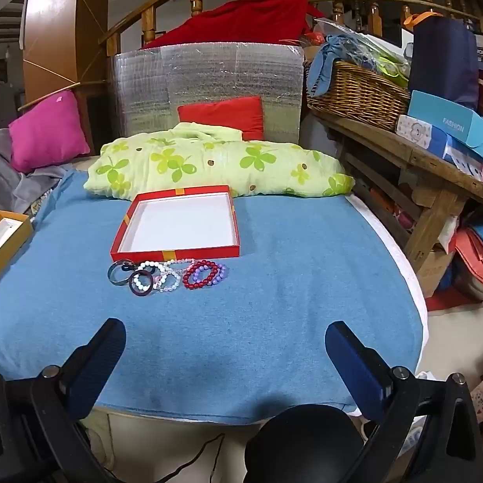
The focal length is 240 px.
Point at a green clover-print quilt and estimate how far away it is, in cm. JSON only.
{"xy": [185, 155], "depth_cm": 67.7}
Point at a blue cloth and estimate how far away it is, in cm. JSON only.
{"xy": [236, 351], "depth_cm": 33.4}
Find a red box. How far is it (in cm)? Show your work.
Location: (166, 217)
Edges: (119, 227), (236, 220)
Span in pixels = √((236 − 119)² + (227 − 220)²) = 117 px
True span ≈ 28.5 cm
Depth = focal length × true span ÷ span in pixels = 240 × 28.5 ÷ 117 = 58.5 cm
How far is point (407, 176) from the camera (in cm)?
73.0
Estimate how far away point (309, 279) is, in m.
0.431
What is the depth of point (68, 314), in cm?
37.2
